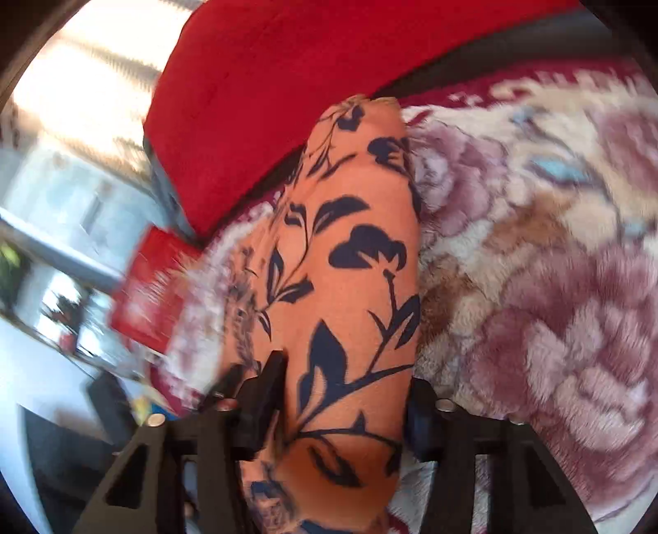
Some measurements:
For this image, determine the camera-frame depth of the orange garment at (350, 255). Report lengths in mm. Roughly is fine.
97 millimetres
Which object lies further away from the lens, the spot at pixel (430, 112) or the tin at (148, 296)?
the tin at (148, 296)
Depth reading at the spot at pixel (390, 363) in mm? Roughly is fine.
85 millimetres
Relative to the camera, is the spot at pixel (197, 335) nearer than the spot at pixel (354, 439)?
no
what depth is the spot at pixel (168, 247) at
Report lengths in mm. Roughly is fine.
599 millimetres
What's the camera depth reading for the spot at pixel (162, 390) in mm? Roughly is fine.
533 millimetres
